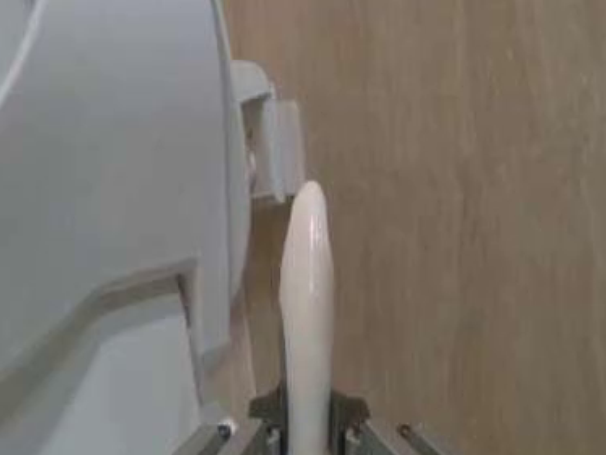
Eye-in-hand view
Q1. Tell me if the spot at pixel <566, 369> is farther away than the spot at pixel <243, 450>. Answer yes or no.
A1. Yes.

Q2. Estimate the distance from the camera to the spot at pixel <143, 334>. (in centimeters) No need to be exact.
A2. 27 centimeters.

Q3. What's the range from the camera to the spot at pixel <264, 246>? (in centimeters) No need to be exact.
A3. 67 centimeters.

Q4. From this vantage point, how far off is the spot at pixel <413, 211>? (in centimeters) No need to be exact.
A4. 55 centimeters.

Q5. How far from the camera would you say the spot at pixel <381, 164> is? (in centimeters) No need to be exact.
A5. 57 centimeters.

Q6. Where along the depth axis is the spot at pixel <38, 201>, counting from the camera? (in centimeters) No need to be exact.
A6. 22 centimeters.

